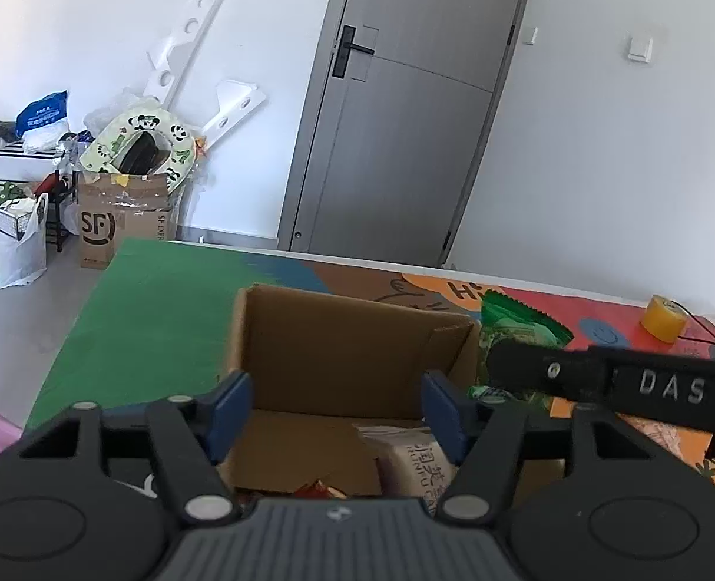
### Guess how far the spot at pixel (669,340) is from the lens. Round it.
about 59cm

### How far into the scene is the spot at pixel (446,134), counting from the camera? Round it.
about 189cm

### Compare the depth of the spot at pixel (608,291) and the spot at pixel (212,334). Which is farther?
the spot at pixel (608,291)

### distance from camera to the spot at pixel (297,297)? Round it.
about 25cm

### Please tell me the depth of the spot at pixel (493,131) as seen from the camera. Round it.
about 187cm

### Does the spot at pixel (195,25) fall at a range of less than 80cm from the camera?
no

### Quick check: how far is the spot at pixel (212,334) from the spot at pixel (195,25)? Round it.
about 157cm

